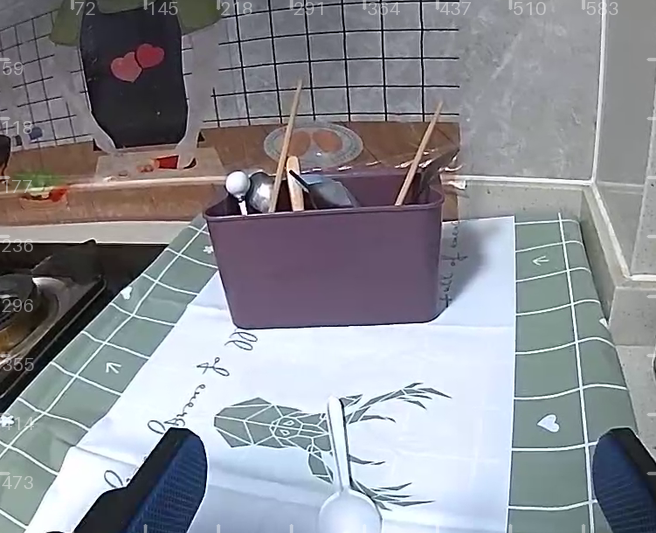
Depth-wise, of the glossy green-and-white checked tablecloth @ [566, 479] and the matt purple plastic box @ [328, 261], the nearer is the glossy green-and-white checked tablecloth.
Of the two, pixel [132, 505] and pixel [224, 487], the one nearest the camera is pixel [132, 505].
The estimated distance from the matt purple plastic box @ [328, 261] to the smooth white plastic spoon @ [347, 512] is 0.197 metres.
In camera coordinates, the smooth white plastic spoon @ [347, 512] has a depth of 0.283 metres.
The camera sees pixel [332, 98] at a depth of 0.567 metres.
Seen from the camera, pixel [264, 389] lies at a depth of 0.395 metres.
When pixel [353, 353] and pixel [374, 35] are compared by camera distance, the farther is pixel [374, 35].
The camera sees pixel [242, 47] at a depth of 0.564 metres.
